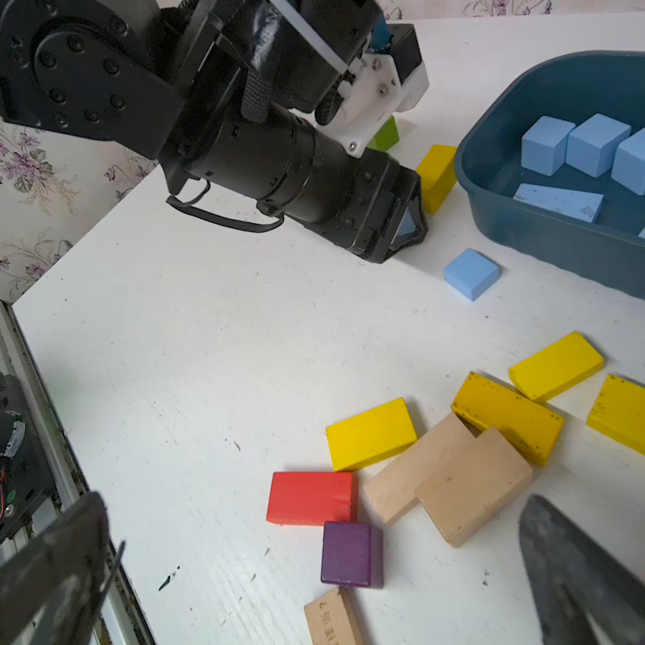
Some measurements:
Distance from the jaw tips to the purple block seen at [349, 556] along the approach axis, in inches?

3 in

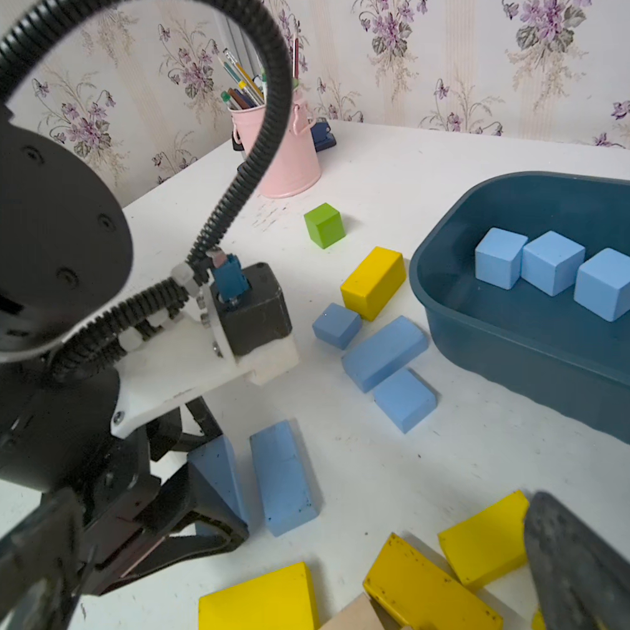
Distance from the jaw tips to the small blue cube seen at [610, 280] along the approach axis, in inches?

8 in

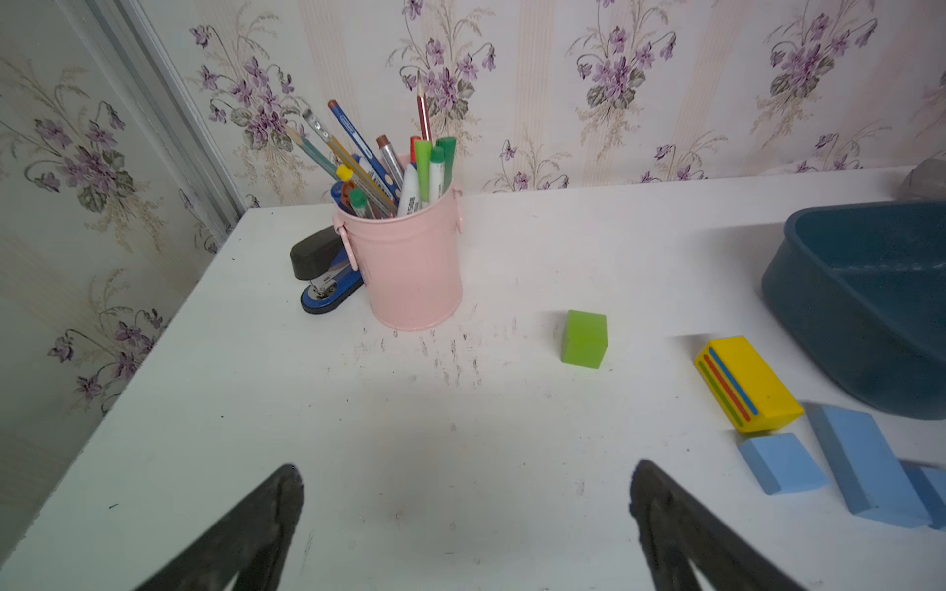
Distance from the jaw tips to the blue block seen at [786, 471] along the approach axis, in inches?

3 in

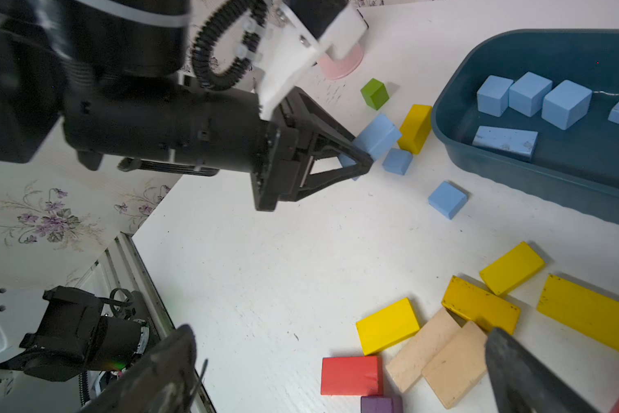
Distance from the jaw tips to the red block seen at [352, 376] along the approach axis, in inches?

4 in

